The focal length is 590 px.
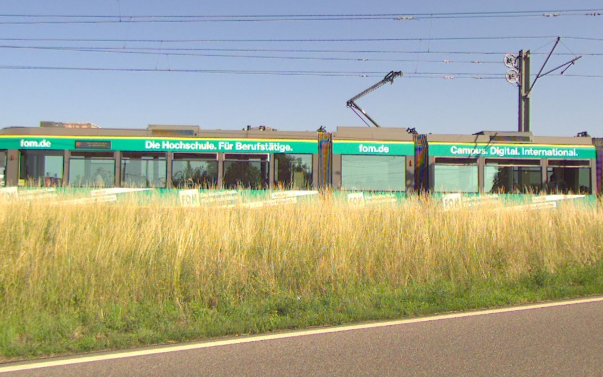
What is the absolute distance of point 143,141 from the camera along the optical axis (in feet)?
66.3

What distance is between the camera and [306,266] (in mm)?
8361

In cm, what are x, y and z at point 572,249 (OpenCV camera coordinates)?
(510, 112, 1142)

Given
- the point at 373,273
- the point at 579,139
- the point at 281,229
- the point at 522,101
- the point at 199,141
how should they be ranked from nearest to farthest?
the point at 373,273
the point at 281,229
the point at 199,141
the point at 579,139
the point at 522,101

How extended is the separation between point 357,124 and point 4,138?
12.5 metres

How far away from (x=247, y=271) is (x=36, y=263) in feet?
8.93

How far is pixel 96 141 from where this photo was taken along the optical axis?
20.1 m

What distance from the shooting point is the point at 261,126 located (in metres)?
21.6

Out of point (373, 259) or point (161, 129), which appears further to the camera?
point (161, 129)

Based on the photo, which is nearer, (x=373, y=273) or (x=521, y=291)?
(x=521, y=291)

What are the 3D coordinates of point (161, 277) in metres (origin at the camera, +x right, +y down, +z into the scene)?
(-1.82, 1.11, 7.54)

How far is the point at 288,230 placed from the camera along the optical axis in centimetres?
1097

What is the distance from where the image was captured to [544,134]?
71.3 ft

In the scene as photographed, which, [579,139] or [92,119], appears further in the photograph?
[579,139]

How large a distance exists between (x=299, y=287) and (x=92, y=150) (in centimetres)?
1407

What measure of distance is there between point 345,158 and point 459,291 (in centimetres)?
1295

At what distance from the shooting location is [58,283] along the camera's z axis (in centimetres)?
688

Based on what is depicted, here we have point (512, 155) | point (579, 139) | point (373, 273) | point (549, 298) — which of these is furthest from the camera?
point (512, 155)

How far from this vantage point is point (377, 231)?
10.2m

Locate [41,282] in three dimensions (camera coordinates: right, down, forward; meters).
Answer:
(-3.11, 1.07, 6.85)

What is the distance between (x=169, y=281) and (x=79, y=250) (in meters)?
1.91

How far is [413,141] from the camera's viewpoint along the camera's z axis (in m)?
21.1

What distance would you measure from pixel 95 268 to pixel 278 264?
2.57m
